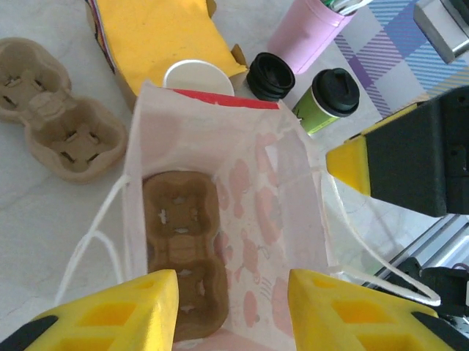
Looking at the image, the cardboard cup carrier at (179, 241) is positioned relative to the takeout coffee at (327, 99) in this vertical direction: down.
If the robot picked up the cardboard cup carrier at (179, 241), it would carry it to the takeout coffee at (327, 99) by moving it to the right in the frame.
